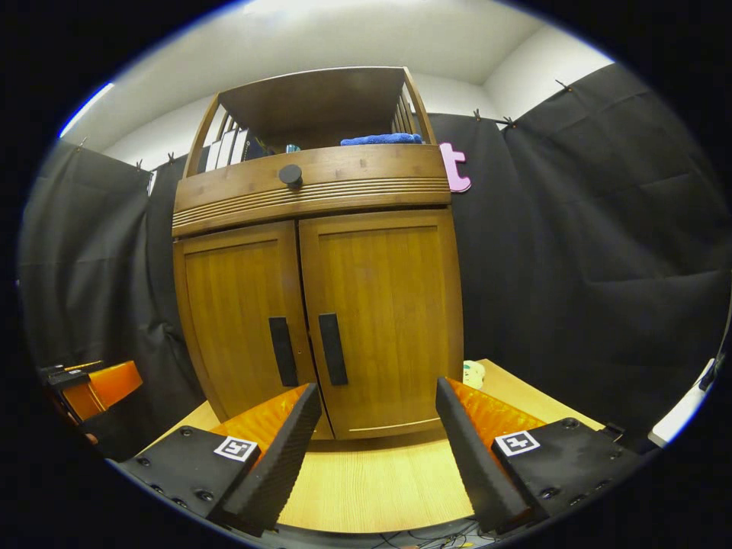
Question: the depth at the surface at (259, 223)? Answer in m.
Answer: The camera is 0.417 metres from the surface at (259, 223).

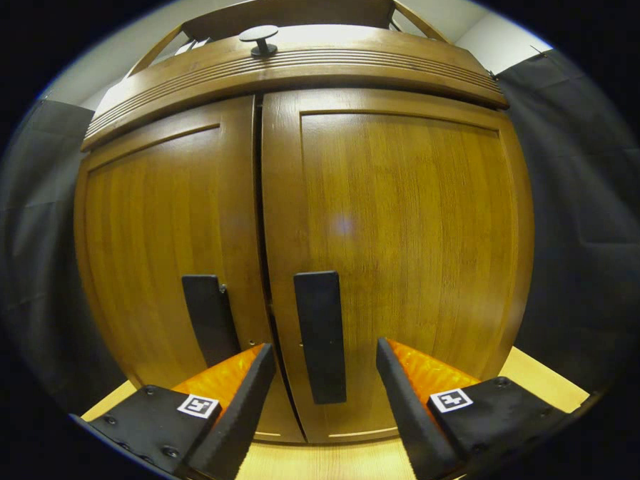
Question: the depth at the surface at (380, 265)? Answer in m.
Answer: The camera is 0.184 metres from the surface at (380, 265).

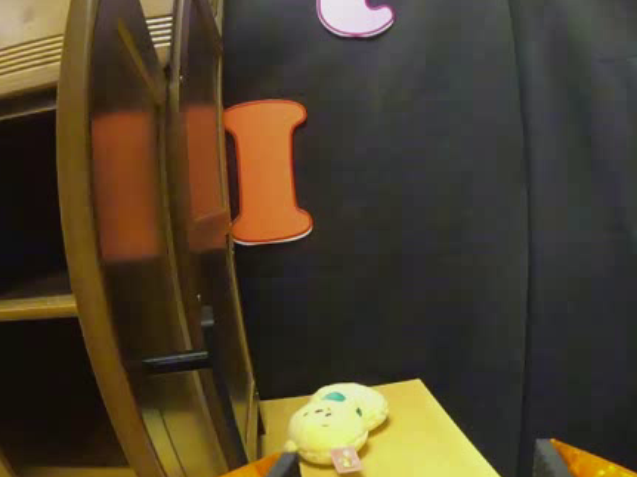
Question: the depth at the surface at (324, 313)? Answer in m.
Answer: The camera is 1.022 metres from the surface at (324, 313).

